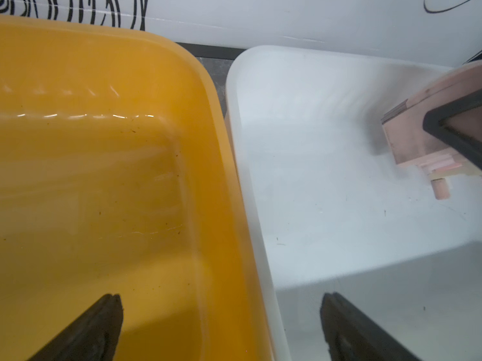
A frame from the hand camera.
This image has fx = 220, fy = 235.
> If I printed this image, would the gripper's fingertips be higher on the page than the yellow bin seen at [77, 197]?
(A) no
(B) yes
A
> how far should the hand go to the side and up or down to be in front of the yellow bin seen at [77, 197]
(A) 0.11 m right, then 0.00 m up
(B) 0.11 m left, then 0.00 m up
B
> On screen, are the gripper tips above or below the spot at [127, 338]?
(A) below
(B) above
B
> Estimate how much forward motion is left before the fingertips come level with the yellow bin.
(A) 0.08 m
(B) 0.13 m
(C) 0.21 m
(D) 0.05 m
A
